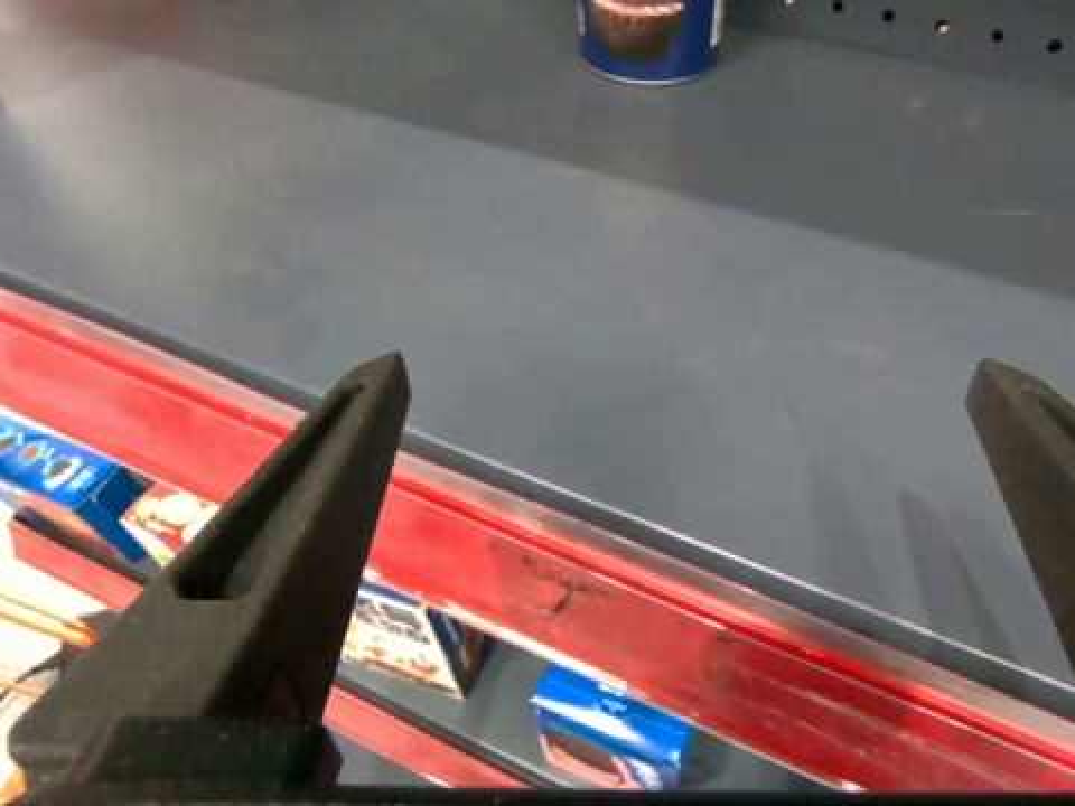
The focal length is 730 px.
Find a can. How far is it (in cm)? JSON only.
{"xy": [648, 36], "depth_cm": 29.6}
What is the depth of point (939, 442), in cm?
18.5
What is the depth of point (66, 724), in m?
0.06
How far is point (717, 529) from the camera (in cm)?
17.0
